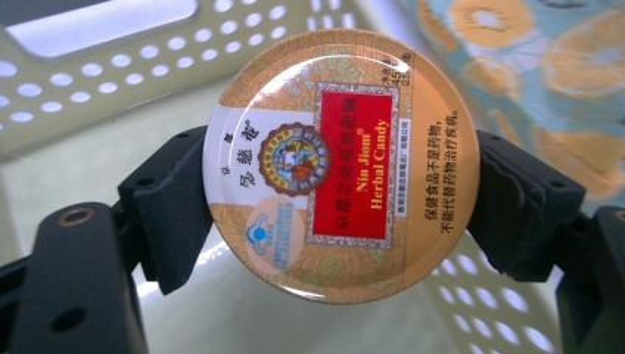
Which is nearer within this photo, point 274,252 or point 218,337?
point 274,252

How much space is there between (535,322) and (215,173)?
122 mm

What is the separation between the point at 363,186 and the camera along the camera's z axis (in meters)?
0.076

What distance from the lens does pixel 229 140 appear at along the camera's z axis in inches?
3.06

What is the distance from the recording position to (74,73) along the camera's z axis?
162 millimetres

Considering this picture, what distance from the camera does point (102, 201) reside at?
0.595 ft

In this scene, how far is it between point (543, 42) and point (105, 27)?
227mm

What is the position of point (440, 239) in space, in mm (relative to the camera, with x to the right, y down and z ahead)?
(30, 15, 75)

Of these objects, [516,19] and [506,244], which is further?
[516,19]

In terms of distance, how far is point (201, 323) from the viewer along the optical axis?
0.168 metres

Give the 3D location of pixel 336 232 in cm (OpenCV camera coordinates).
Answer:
(0.6, 1.3, 7.5)

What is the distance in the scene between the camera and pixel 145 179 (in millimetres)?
68

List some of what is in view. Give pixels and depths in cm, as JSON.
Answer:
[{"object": "herbal candy tin", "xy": [339, 162], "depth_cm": 7.6}]

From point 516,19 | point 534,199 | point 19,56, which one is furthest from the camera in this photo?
point 516,19

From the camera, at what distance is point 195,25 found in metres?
0.170

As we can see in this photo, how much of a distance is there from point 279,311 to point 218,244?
5.0cm

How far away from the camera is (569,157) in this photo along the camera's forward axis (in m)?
0.151

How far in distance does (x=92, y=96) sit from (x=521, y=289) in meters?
0.225
